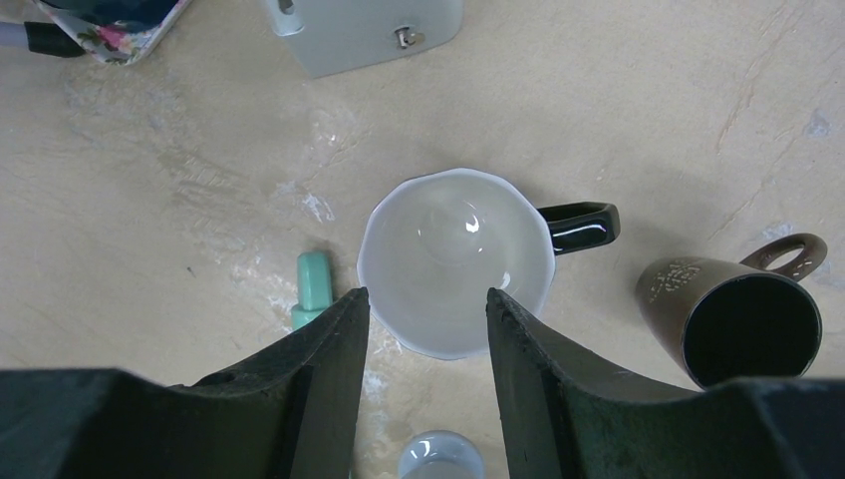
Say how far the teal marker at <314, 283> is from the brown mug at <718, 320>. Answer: 25.5 cm
